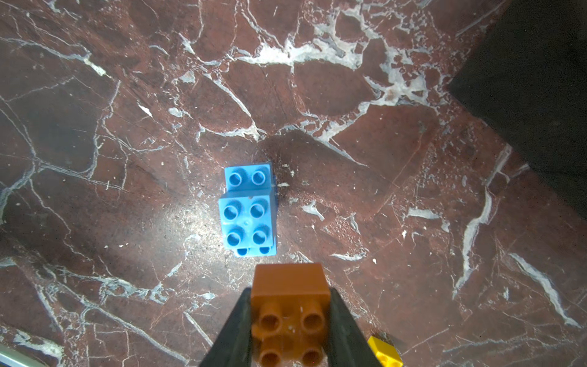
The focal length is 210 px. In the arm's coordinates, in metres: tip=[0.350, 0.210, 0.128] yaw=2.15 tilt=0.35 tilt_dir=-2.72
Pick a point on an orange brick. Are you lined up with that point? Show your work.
Orange brick: pixel (290, 283)
Spot straight below the gripper: (290, 298)
Error right in the picture ≈ 0.000 m
Error up in the picture ≈ 0.012 m
Picture right, in the arm's axes = (cos(yaw), sin(yaw)) = (cos(2.15), sin(2.15)) = (-0.547, 0.837)
Picture up, in the arm's axes = (-sin(yaw), cos(yaw)) = (-0.837, -0.547)
Move = error right · picture right + error up · picture up = 0.000 · (-0.547, 0.837) + 0.012 · (-0.837, -0.547) = (-0.010, -0.007) m
Target = tip + move = (0.350, 0.210) + (-0.010, -0.007) = (0.340, 0.203) m
Length of the move = √((-0.010)² + (-0.007)²) = 0.012 m
Lined up (within 0.02 m)? 0.012 < 0.02, so yes
